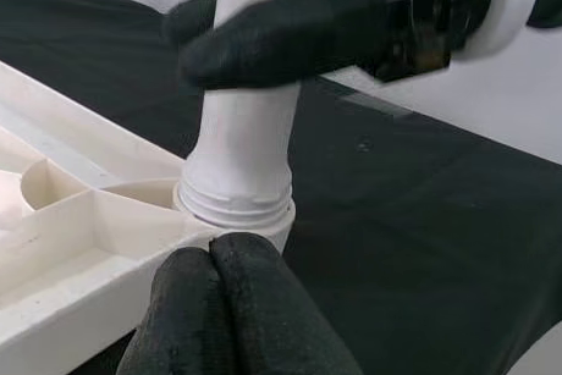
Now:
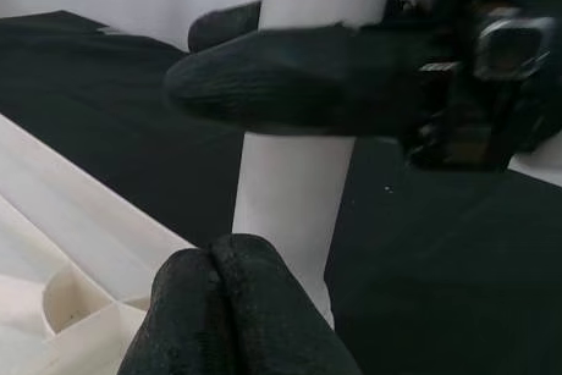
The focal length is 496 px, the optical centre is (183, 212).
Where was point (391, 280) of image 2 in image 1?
[347, 206]
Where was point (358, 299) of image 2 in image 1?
[318, 220]
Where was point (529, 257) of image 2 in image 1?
[468, 193]
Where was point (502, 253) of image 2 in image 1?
[445, 189]
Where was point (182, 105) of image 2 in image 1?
moved
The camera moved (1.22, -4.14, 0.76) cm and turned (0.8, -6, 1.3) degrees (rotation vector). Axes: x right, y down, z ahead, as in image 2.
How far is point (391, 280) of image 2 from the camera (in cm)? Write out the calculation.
Same point in image 1: (347, 206)
Lens distortion: small
Without the rotation = (347, 206) rotated by (-0.8, 6, -1.3) degrees = (407, 208)
Parallax in y = 208 - 280 = -72 px
Pixels from centre = 208 - 212 = -4 px
Depth = (focal length · move down - pixels from centre · move ahead) / parallax = (496 · (-4.14) - (-4) · 0.76) / (-72) = (-2053.44 - (-3.04)) / (-72) = -2050.4 / (-72) = 28.5 cm
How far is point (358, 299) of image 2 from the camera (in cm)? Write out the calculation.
Same point in image 1: (318, 220)
Lens distortion: small
Without the rotation = (318, 220) rotated by (-0.8, 6, -1.3) degrees = (376, 224)
Parallax in y = 224 - 299 = -75 px
Pixels from centre = 224 - 212 = 12 px
Depth = (focal length · move down - pixels from centre · move ahead) / parallax = (496 · (-4.14) - 12 · 0.76) / (-75) = (-2053.44 - 9.12) / (-75) = -2062.56 / (-75) = 27.5 cm
